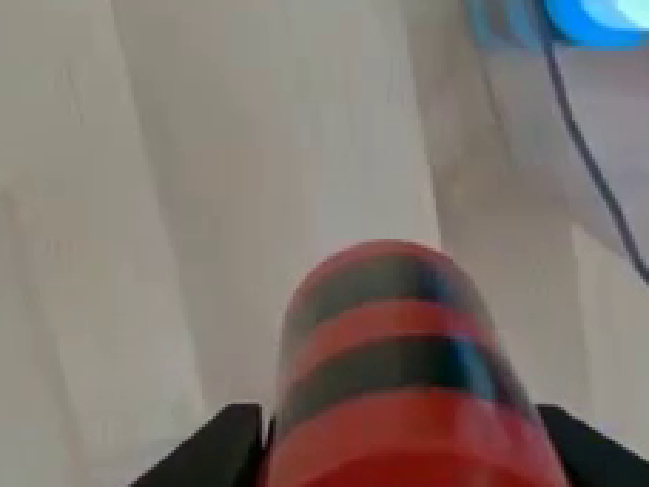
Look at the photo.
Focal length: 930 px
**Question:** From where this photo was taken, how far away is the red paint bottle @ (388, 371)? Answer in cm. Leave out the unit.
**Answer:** 8.9

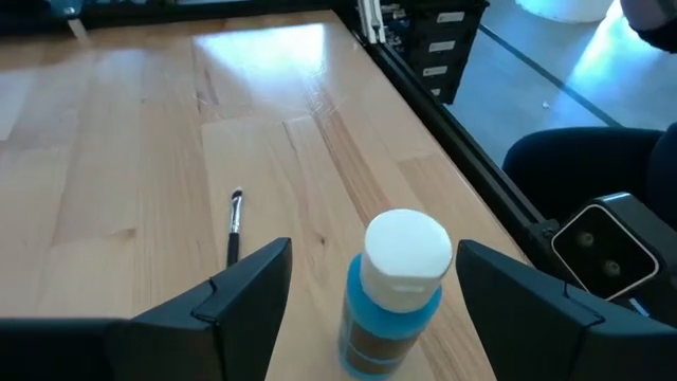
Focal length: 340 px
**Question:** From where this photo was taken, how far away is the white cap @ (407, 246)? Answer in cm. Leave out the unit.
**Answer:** 10.2

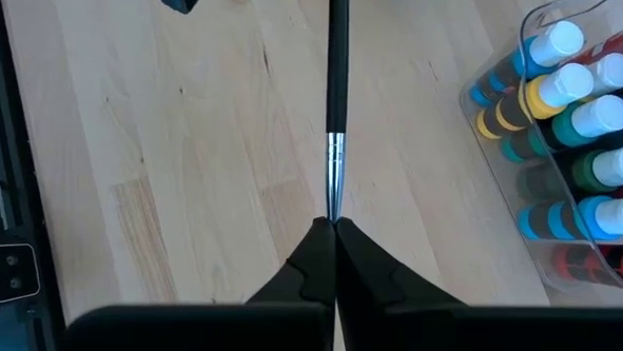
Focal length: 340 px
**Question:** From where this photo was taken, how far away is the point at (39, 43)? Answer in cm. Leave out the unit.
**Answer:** 32.3

